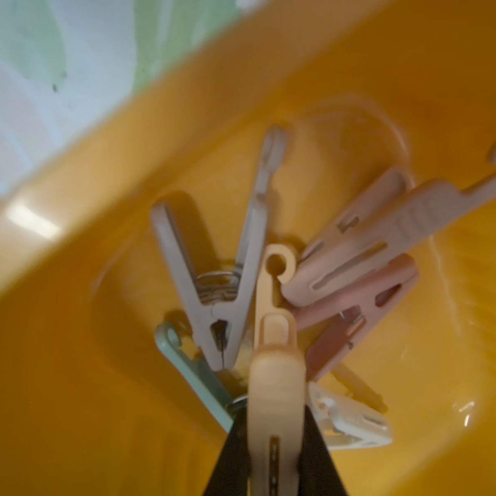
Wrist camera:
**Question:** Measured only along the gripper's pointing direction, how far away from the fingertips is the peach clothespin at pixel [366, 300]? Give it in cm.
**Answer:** 2.8 cm

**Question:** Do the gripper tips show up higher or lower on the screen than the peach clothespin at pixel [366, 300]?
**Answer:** Lower

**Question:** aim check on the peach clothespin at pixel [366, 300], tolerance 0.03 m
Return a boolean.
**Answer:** False

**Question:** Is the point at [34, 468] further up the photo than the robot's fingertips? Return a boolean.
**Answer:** False

